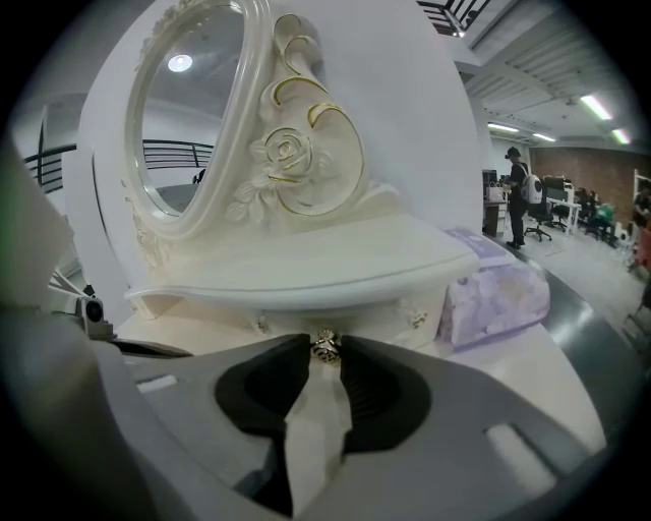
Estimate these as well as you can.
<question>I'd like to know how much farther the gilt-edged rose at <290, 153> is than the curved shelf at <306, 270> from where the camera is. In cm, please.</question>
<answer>5.3 cm</answer>
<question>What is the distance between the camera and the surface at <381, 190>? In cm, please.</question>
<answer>16.4 cm</answer>
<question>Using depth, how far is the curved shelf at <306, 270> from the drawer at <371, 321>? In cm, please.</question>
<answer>6.0 cm</answer>
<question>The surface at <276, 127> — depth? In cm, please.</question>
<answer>15.0 cm</answer>
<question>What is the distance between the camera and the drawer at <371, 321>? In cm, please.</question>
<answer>10.5 cm</answer>
